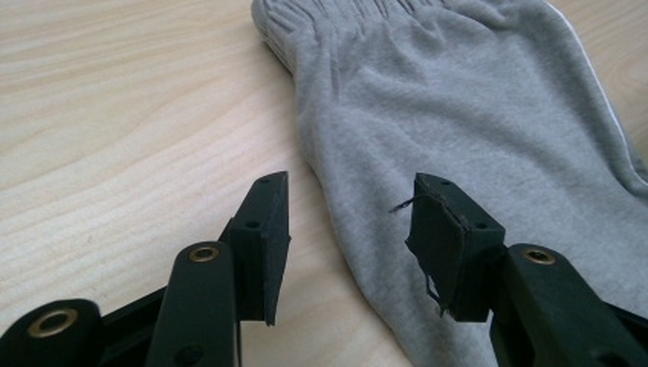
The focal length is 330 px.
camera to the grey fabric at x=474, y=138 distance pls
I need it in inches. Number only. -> 6.8
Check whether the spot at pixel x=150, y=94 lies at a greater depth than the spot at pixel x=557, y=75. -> Nope.
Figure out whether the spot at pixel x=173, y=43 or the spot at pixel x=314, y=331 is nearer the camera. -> spot at pixel x=314, y=331
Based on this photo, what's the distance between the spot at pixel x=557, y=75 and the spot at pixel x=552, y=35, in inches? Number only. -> 0.9
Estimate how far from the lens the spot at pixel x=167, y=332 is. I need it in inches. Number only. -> 2.0
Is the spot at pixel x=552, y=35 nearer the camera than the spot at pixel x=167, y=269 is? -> Nope.
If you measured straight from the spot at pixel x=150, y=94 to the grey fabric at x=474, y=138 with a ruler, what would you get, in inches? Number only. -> 6.6
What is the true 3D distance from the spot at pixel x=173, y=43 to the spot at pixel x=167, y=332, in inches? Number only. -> 7.0
